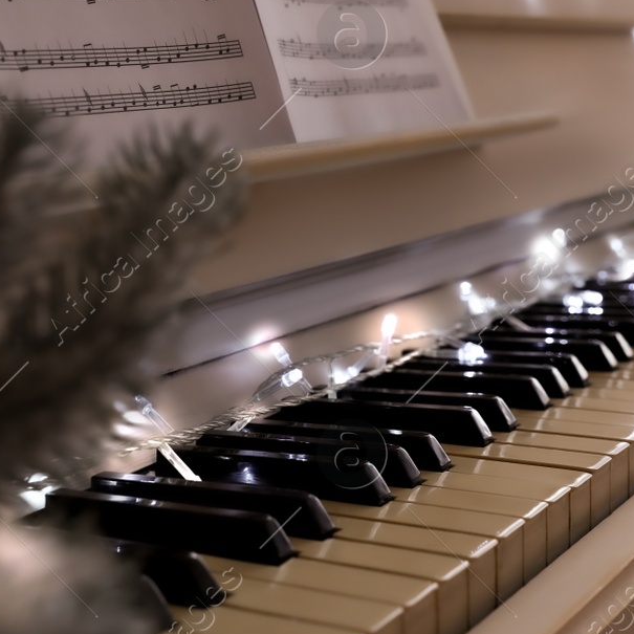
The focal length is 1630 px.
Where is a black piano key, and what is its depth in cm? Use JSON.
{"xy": [172, 523], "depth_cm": 51.8}
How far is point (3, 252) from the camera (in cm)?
30.2
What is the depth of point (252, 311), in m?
0.707
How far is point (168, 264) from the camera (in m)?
0.309
